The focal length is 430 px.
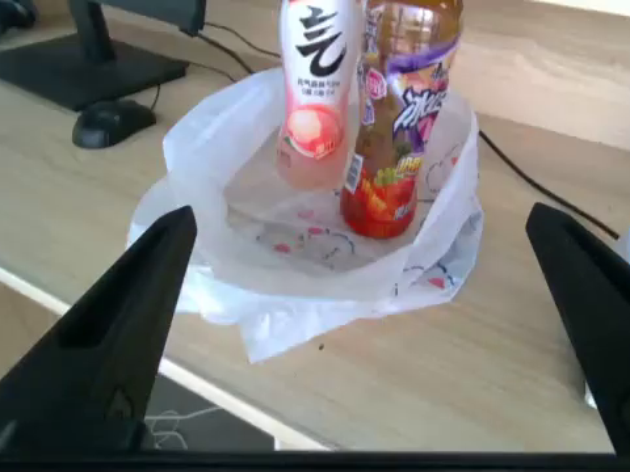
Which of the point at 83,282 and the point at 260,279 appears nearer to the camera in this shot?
the point at 260,279

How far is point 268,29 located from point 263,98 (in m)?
0.314

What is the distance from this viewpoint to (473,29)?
514 mm

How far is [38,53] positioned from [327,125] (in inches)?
19.20

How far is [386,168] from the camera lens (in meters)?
0.313

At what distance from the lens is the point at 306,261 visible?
1.057 ft

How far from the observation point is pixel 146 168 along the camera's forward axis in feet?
1.363

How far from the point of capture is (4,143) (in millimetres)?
434

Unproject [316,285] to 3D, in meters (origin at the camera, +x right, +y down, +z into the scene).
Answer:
(0.002, 0.028, 0.241)

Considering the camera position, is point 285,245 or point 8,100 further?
point 8,100

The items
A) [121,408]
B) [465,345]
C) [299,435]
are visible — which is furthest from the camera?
[465,345]

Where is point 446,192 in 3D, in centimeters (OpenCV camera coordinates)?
(9.3, -3.1, 29.7)

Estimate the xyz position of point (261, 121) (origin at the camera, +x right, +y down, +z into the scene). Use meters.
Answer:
(-0.047, -0.103, 0.388)

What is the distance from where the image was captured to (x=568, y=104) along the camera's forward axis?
0.512m

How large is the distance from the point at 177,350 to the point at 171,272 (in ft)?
0.579

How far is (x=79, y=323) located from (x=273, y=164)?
339 mm

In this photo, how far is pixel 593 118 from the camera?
0.508 metres

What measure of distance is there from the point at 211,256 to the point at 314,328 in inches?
3.81

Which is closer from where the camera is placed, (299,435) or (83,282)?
(299,435)

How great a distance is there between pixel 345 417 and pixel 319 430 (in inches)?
0.63

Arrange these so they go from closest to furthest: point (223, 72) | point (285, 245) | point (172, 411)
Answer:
point (285, 245)
point (223, 72)
point (172, 411)

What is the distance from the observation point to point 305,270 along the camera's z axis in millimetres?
302

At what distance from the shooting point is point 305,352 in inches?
10.43
